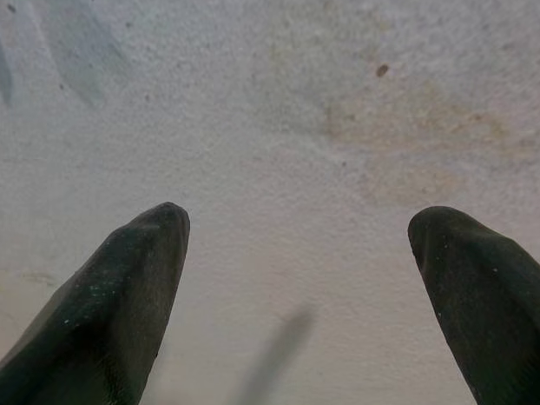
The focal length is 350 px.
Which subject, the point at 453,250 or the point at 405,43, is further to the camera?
the point at 405,43

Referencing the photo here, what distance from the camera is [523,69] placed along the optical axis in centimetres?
10.5

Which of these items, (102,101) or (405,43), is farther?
(102,101)

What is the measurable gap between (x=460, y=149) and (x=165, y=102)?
4.68 inches

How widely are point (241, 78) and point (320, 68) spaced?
0.101 ft

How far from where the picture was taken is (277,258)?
0.187 meters

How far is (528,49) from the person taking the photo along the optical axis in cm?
10.2

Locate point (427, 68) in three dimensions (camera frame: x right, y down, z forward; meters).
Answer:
(0.052, -0.044, 0.112)

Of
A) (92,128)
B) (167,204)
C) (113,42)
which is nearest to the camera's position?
(167,204)

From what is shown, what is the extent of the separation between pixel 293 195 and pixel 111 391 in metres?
0.110

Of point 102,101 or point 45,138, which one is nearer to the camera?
point 102,101

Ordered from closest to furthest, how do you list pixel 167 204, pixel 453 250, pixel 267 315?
pixel 453 250 < pixel 167 204 < pixel 267 315

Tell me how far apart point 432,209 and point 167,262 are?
73 millimetres

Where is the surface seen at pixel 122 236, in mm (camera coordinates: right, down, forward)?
(-32, 7, 76)

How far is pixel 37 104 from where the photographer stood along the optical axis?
16.7 centimetres

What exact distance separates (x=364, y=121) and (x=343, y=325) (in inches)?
5.10

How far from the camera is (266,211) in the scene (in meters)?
0.168

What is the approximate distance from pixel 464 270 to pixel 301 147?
82 mm

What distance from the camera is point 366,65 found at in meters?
0.116

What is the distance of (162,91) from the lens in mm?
144

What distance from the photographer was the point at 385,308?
187mm

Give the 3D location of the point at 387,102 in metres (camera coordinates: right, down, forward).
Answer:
(0.042, -0.036, 0.122)

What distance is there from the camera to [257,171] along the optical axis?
0.510 feet
